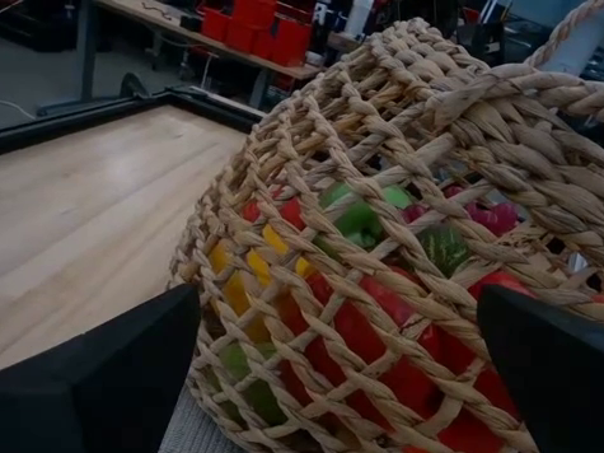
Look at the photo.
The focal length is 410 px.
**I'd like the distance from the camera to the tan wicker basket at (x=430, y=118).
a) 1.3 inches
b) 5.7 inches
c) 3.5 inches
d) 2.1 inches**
b)

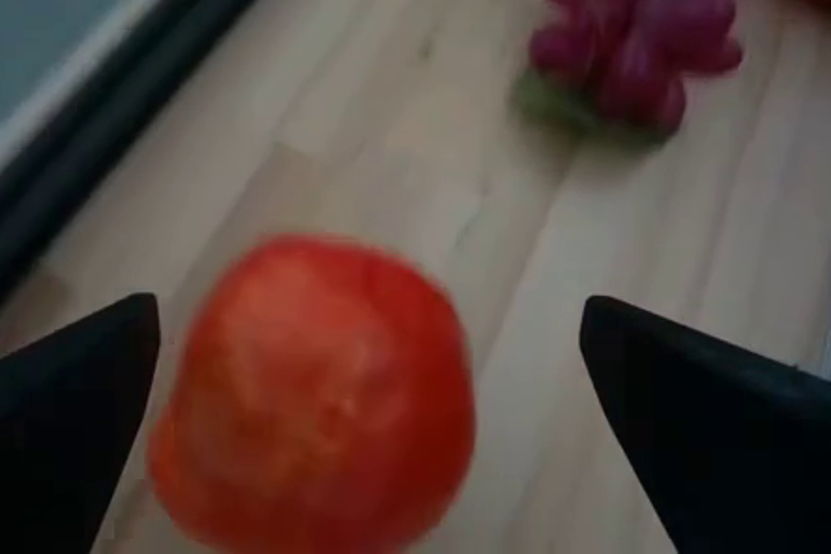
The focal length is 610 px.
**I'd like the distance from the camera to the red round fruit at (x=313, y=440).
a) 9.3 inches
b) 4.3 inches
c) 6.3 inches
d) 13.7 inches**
b)

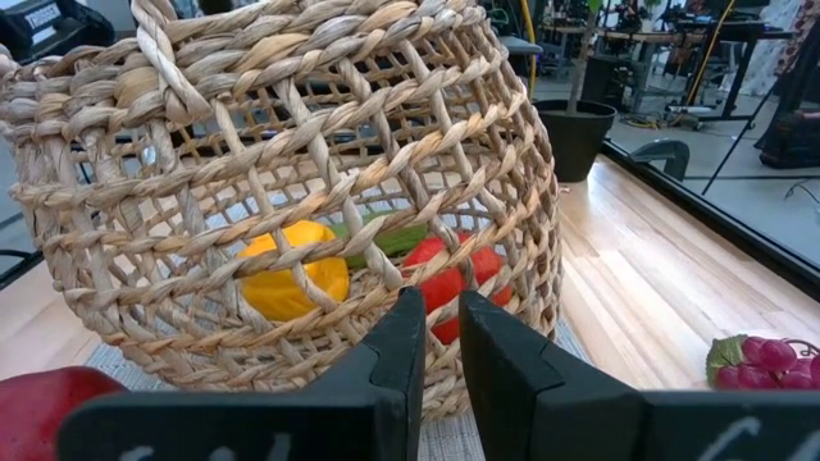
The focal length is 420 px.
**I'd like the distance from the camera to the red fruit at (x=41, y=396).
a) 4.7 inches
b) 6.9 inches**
b)

